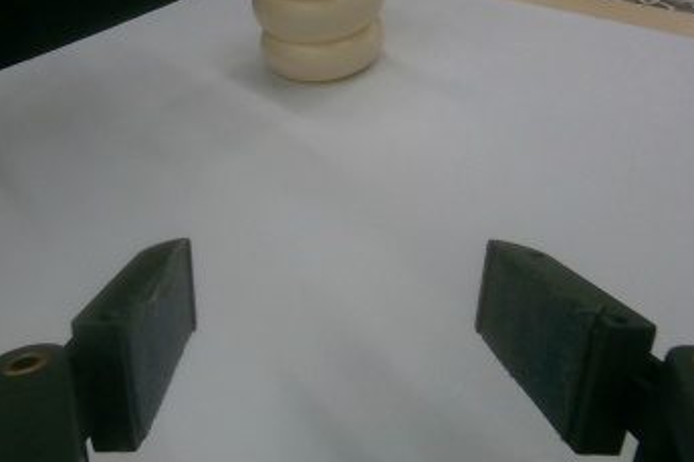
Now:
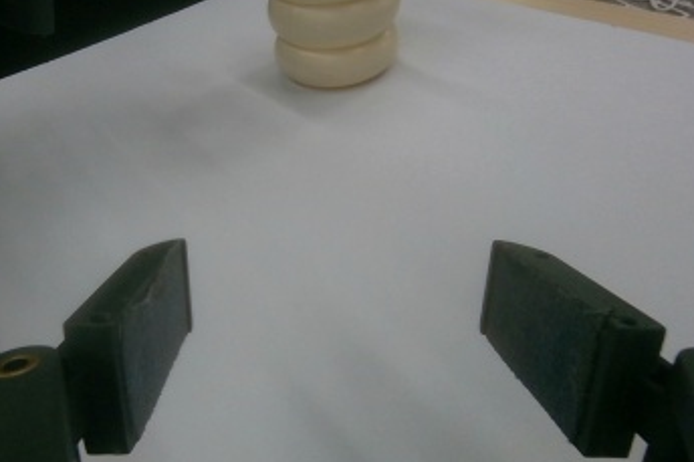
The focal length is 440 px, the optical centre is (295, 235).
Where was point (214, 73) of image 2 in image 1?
[200, 68]
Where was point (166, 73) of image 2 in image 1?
[151, 69]
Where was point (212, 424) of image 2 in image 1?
[201, 422]
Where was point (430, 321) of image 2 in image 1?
[418, 315]
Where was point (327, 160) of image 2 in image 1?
[315, 155]
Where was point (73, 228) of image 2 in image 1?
[59, 228]
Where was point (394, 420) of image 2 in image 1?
[383, 414]
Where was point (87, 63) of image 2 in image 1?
[71, 60]
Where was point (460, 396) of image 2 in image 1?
[448, 388]
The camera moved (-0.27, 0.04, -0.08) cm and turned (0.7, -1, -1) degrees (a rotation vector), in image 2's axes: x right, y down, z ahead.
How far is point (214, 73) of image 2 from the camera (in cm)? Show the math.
In image 1: (200, 68)
Lens distortion: small
With the camera's turn undone = (200, 68) rotated by (-0.7, 1, 1) degrees = (211, 73)
Parallax in x = 211 − 214 = -3 px, too small to triangulate
Depth by eye ≈ 39.6 cm
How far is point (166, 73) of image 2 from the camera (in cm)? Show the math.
In image 1: (151, 69)
Lens distortion: small
With the camera's turn undone = (151, 69) rotated by (-0.7, 1, 1) degrees = (163, 74)
Parallax in x = 163 − 166 = -3 px, too small to triangulate
Depth by eye ≈ 41.1 cm
